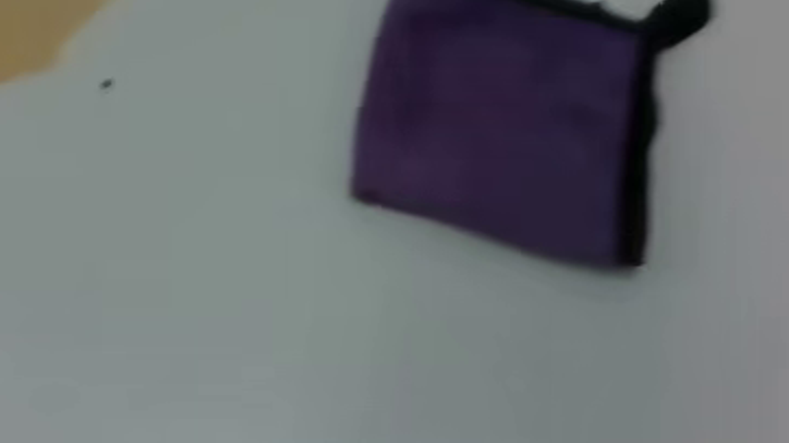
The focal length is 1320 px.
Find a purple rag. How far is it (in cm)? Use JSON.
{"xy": [504, 118], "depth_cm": 50.4}
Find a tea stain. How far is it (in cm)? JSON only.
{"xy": [9, 16], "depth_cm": 53.0}
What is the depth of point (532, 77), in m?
0.512
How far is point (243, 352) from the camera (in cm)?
47.6
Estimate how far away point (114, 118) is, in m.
0.513
